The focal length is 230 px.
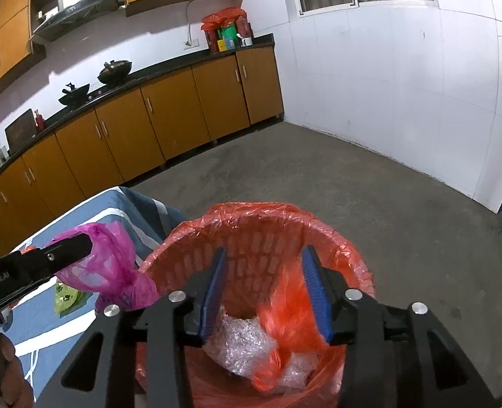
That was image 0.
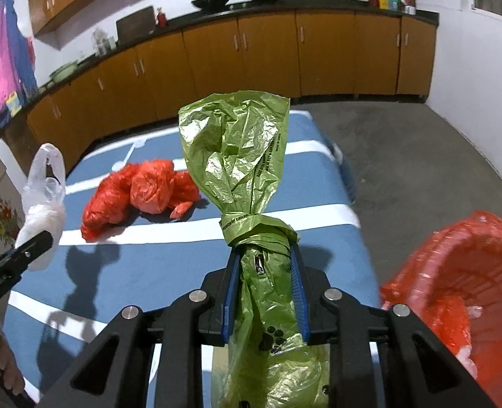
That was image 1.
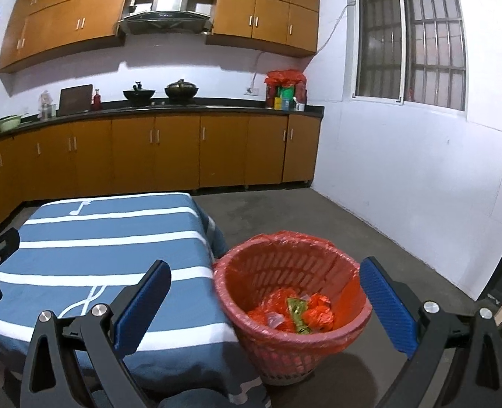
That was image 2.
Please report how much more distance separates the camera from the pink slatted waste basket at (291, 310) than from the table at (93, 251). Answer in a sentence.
Taking the table at (93, 251) as the reference, the pink slatted waste basket at (291, 310) is farther away by 0.08 meters.
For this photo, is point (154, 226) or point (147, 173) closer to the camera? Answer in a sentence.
Comparing point (154, 226) and point (147, 173), the smaller distance from the camera belongs to point (154, 226).
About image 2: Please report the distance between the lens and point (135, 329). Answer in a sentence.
Point (135, 329) sits 0.07 meters from the camera.
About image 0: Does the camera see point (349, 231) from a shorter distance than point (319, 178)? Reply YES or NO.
YES
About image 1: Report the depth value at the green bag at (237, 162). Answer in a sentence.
The green bag at (237, 162) is at a depth of 0.12 meters.
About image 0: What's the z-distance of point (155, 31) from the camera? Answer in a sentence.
The camera is separated from point (155, 31) by 1.56 meters.
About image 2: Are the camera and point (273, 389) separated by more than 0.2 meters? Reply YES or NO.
YES
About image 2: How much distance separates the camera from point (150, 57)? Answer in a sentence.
The z-distance from the camera to point (150, 57) is 1.79 meters.
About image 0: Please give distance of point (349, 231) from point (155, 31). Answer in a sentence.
In the real scene, point (349, 231) and point (155, 31) are separated by 2.29 meters, point to point.
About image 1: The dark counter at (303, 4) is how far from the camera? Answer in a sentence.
The camera sees the dark counter at (303, 4) at a depth of 1.00 meters.
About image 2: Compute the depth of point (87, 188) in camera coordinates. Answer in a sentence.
The range from the camera to point (87, 188) is 1.60 meters.
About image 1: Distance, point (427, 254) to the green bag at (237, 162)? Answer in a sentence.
The vector from point (427, 254) to the green bag at (237, 162) has a length of 0.21 meters.
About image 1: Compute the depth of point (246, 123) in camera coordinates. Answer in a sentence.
The estimated depth of point (246, 123) from the camera is 0.12 meters.
